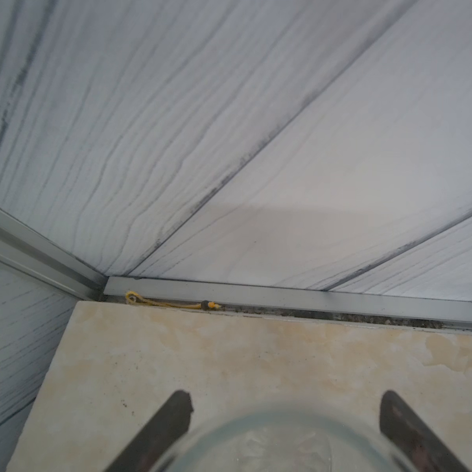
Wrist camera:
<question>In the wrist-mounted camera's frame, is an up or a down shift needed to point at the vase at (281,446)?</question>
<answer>down</answer>
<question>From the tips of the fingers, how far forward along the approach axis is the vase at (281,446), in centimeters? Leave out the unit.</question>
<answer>6</answer>
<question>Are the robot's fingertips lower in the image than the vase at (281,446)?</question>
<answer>no</answer>
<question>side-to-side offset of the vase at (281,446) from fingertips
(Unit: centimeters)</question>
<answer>right: 1</answer>
